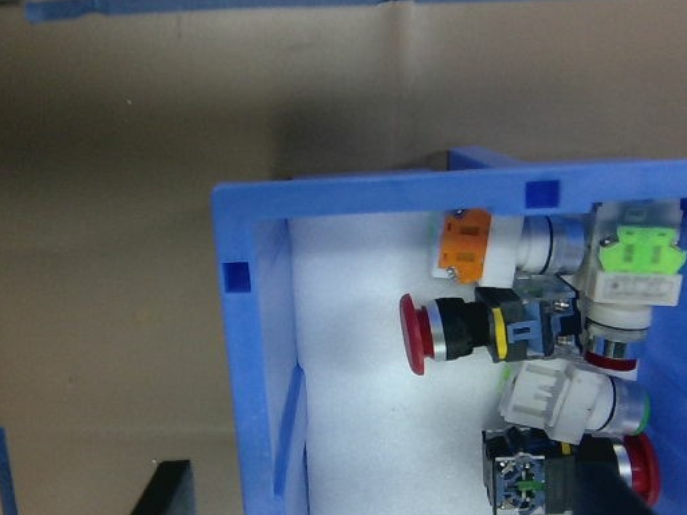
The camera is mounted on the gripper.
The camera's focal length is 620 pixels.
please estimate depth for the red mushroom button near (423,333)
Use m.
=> 0.281 metres.
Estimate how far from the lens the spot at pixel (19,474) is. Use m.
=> 0.364 metres.
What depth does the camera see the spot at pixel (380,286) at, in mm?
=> 314 millimetres.
